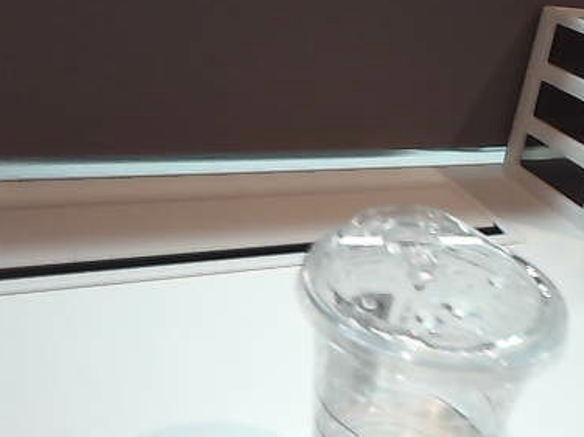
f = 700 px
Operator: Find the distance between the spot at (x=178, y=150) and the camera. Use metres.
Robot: The depth is 0.575 metres.
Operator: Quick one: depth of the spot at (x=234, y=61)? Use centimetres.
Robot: 55.3 centimetres or so.
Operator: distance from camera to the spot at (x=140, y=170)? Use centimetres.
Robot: Approximately 59.4 centimetres.
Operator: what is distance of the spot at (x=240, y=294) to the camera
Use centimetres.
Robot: The depth is 44.7 centimetres.
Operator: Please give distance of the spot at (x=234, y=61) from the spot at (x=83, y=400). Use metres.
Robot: Around 0.294 metres, point to point.
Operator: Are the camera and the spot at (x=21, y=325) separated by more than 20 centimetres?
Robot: Yes.
